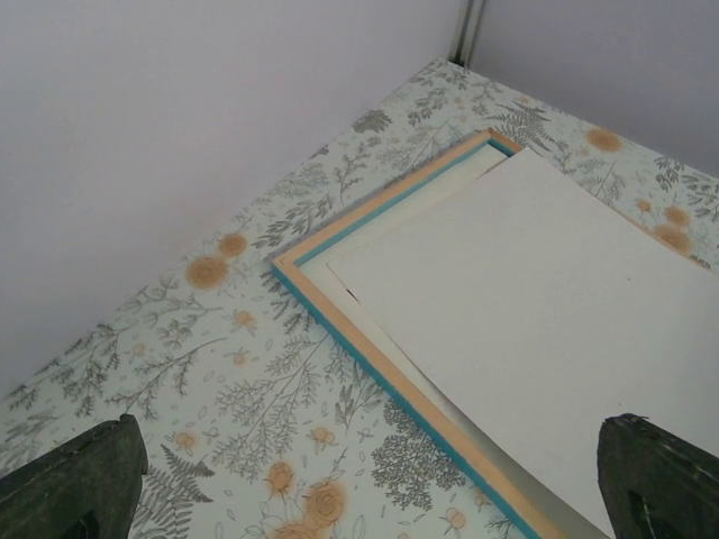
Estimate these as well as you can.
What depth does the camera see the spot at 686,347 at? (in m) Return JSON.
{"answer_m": 0.462}
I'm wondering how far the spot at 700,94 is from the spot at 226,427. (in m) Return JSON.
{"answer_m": 0.684}
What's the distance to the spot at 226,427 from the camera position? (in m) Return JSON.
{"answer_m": 0.390}
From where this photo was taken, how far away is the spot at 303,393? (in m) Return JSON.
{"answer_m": 0.412}
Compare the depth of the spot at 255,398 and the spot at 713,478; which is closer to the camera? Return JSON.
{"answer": "spot at 713,478"}
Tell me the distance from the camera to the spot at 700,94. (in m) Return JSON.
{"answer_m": 0.615}
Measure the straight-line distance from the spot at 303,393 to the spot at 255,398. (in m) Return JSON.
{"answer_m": 0.040}
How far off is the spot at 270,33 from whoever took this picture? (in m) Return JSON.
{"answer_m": 0.417}
